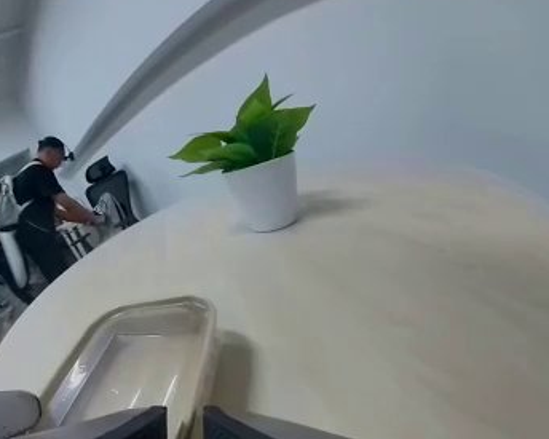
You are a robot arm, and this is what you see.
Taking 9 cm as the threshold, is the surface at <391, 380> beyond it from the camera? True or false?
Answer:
true
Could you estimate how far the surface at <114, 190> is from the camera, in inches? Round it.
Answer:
Around 73 in.
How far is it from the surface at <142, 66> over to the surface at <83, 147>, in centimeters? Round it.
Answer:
roughly 161 cm
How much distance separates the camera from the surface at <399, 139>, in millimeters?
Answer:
Its depth is about 1014 mm.
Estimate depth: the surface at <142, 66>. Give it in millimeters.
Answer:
Estimated at 1248 mm.
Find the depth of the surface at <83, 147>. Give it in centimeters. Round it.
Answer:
Somewhere near 217 cm.
